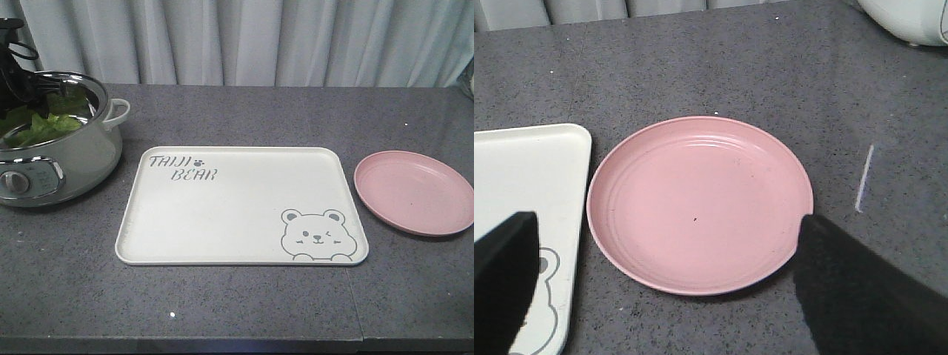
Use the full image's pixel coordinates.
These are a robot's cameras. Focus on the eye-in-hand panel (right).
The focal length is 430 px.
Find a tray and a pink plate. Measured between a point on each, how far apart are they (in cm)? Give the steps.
Tray: at (481, 177), depth ≈ 45.3 cm
Pink plate: at (697, 204), depth ≈ 40.5 cm
Offset across the image ≈ 22.5 cm
Depth offset = 45.3 - 40.5 = 4.8 cm
Straight-line distance = √(offset across the image² + depth offset²) = √(22.5² + 4.8²) = 23.0 cm
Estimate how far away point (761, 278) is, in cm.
32.5
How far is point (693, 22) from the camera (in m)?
0.69
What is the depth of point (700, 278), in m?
0.35
